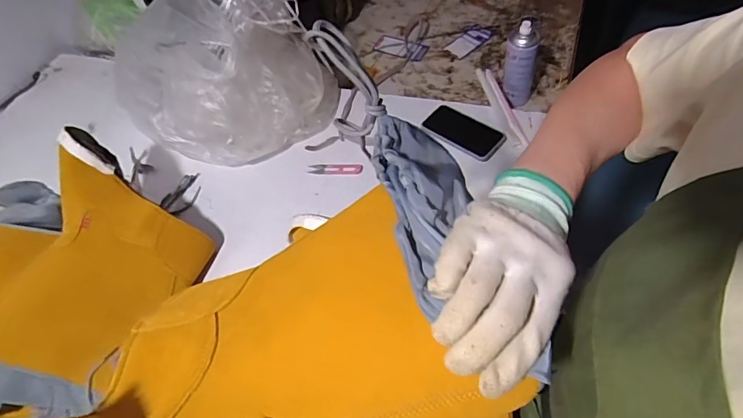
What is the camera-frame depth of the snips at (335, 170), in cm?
84.6
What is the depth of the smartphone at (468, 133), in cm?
85.0
